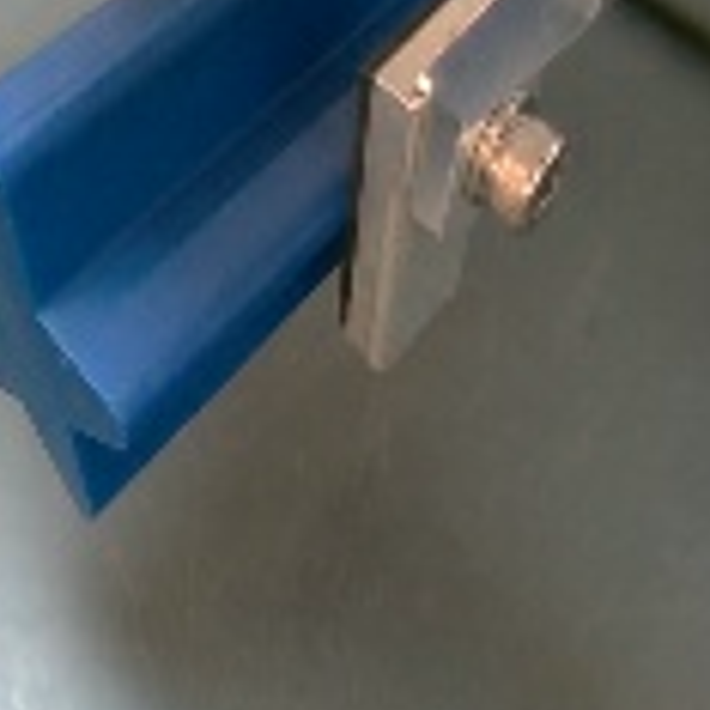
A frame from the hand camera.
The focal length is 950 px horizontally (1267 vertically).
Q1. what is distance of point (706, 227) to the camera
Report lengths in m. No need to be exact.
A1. Approximately 0.24 meters.

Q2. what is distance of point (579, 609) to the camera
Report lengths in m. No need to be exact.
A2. Approximately 0.19 meters.

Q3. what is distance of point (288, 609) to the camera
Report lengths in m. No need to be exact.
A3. Approximately 0.18 meters.

